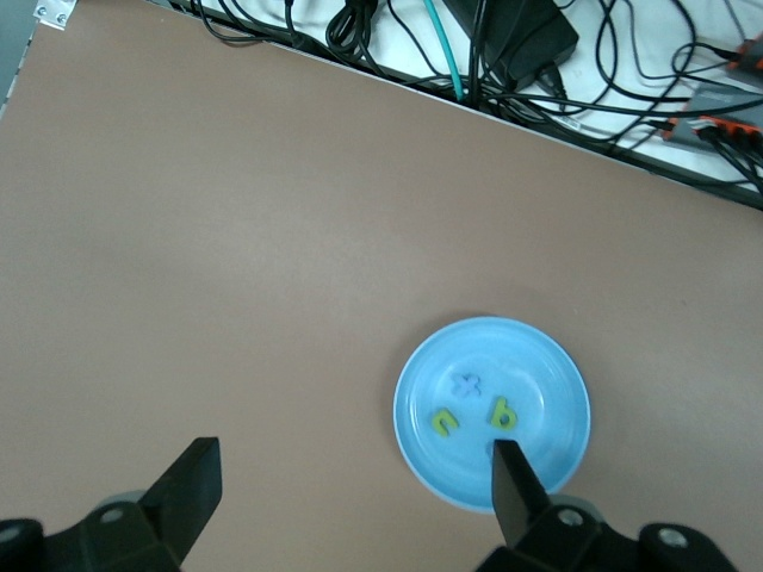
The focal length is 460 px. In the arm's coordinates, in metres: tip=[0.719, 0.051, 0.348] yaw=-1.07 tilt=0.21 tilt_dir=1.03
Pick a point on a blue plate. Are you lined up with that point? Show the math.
Blue plate: at (485, 380)
Where the gripper would land: (410, 376)
Offset right in the image ≈ 0.080 m
Offset up in the image ≈ -0.006 m
Image right, in the arm's axes = (cos(yaw), sin(yaw)) = (cos(-1.07), sin(-1.07)) = (0.480, -0.877)
Image up, in the arm's axes = (-sin(yaw), cos(yaw)) = (0.877, 0.480)
Move = offset right * image right + offset up * image up = 0.080 * (0.480, -0.877) + (-0.006) * (0.877, 0.480) = (0.033, -0.073) m
New position = tip + move = (0.719, 0.051) + (0.033, -0.073) = (0.752, -0.022) m
Distance to move = sqrt(0.033^2 + (-0.073)^2) = 0.080 m
Lined up (within 0.02 m)? 0.080 >= 0.02, so no
